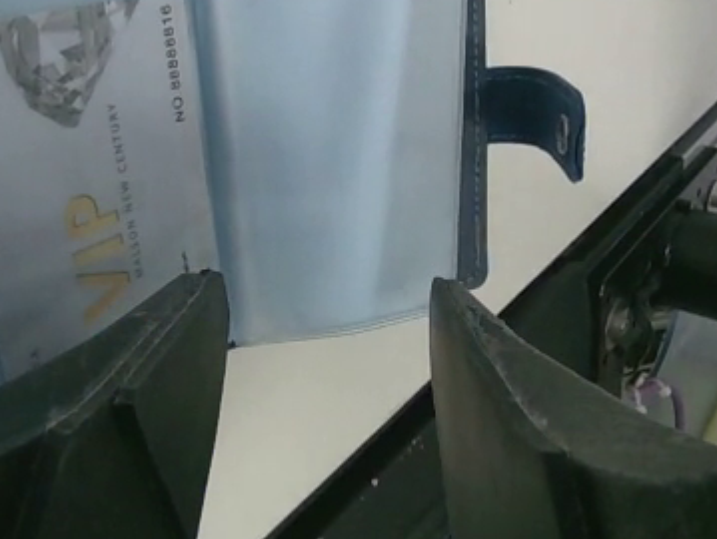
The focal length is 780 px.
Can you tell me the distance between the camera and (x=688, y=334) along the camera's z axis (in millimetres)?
590

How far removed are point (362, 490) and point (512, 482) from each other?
0.219 metres

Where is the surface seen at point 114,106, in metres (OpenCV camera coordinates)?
(-0.048, -0.032, 0.152)

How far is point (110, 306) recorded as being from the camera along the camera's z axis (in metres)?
0.165

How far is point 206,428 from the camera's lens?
0.449 feet

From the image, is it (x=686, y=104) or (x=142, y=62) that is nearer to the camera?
(x=142, y=62)

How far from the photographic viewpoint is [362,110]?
178 mm

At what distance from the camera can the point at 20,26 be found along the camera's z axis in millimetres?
133

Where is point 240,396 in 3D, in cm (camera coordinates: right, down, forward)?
(-3.3, 3.5, 21.9)

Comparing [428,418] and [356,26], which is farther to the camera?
[428,418]

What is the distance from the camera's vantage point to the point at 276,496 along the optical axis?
0.245 m

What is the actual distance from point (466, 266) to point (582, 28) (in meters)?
0.172

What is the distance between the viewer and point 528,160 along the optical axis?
32.0cm

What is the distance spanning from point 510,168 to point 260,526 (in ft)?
0.534

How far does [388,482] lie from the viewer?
0.974ft

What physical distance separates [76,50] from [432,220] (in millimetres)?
94

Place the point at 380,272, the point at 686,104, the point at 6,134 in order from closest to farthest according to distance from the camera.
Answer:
the point at 6,134
the point at 380,272
the point at 686,104
